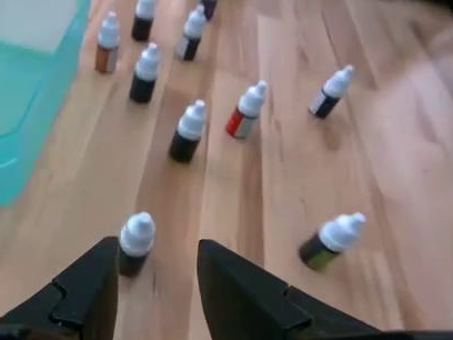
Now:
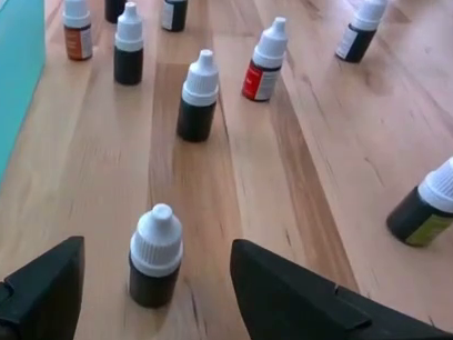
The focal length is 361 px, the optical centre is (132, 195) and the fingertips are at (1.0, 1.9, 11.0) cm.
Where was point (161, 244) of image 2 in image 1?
[140, 237]
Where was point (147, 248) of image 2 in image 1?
[131, 237]
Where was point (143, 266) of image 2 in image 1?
[126, 248]
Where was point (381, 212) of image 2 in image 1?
[297, 242]
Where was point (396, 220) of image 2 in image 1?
[304, 249]
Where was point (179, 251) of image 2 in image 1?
[151, 243]
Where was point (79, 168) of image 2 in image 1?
[91, 165]
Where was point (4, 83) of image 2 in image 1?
[51, 96]
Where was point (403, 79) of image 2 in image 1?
[352, 140]
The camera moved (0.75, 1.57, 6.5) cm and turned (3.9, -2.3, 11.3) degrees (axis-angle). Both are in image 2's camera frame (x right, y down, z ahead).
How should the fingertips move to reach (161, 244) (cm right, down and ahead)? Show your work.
Match in image 1: (140, 237)
Lens distortion: small
Without the rotation = (140, 237) rotated by (-3.9, 2.3, -11.3) degrees = (165, 258)
Disparity in y = 258 − 244 = 14 px
Pixels from centre = 258 − 195 = 63 px
Depth = (focal length × move down − pixels from centre × move ahead) ÷ disparity = (361 × 1.57 − 63 × 6.5) ÷ 14 = (566.77 − 409.5) ÷ 14 = 157.27 ÷ 14 = 11.2 cm
Right of the camera = (x − centre x) × depth ÷ focal length = (161 − 132) × 11.2 ÷ 361 = 0.9 cm
Down from the camera = (y − centre y) × depth ÷ focal length = (244 − 195) × 11.2 ÷ 361 = 1.5 cm
Offset = (right, down, depth) − fingertips = (0.9, 1.5, 11.2) − (1.0, 1.9, 11.0) = (-0.1, -0.4, 0.2) cm
Between the fingers? yes
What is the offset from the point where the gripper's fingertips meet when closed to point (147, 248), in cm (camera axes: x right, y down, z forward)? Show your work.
Match in image 1: (131, 237)
Lens distortion: small
Without the rotation = (131, 237) rotated by (-3.9, 2.3, -11.3) degrees = (156, 260)
Disparity in y = 260 − 248 = 12 px
Pixels from centre = 260 − 195 = 65 px
Depth = (focal length × move down − pixels from centre × move ahead) ÷ disparity = (361 × 1.57 − 65 × 6.5) ÷ 12 = (566.77 − 422.5) ÷ 12 = 144.27 ÷ 12 = 12.0 cm
Right of the camera = (x − centre x) × depth ÷ focal length = (147 − 132) × 12.0 ÷ 361 = 0.5 cm
Down from the camera = (y − centre y) × depth ÷ focal length = (248 − 195) × 12.0 ÷ 361 = 1.8 cm
Offset = (right, down, depth) − fingertips = (0.5, 1.8, 12.0) − (1.0, 1.9, 11.0) = (-0.5, -0.1, 1.0) cm
Between the fingers? maybe
